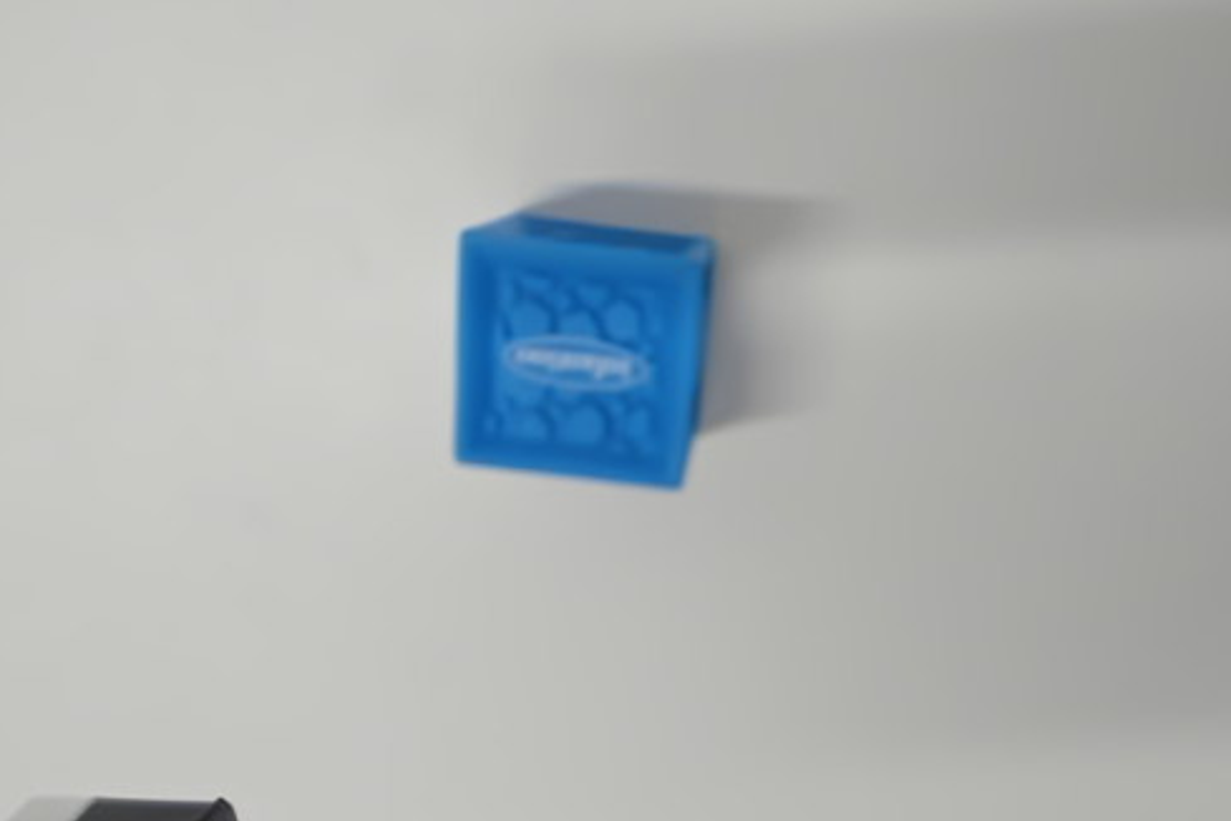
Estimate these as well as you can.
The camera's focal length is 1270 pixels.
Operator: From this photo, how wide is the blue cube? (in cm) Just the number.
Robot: 5.5
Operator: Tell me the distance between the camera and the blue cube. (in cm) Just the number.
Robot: 28.6
